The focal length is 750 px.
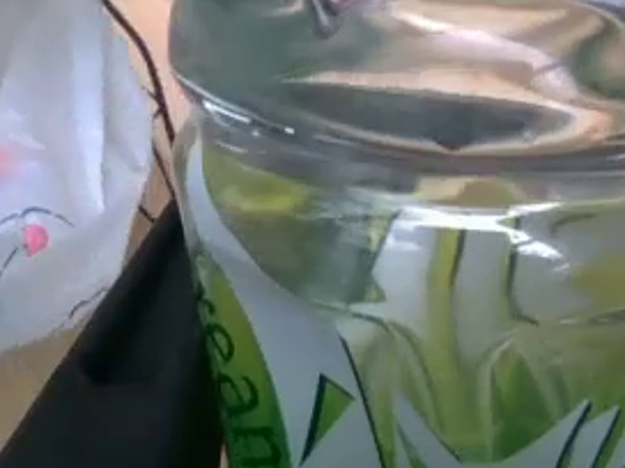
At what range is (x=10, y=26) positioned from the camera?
0.311 metres

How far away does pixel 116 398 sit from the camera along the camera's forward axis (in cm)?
8.5

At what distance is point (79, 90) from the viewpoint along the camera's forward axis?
31.2 cm

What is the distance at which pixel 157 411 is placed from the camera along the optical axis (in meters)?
0.084

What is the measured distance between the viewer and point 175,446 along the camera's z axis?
0.266 feet

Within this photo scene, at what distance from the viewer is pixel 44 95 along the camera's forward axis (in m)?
0.312

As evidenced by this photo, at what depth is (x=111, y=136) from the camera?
30.7cm

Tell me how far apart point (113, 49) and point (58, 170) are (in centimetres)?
6.4

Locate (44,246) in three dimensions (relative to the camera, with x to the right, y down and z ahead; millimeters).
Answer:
(-88, 4, 259)

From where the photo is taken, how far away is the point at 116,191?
0.291 metres

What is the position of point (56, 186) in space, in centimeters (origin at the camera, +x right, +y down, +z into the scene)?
(-9.5, -1.8, 29.0)

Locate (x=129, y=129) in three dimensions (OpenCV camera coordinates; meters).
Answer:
(-0.074, -0.043, 0.314)

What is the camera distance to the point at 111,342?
93mm
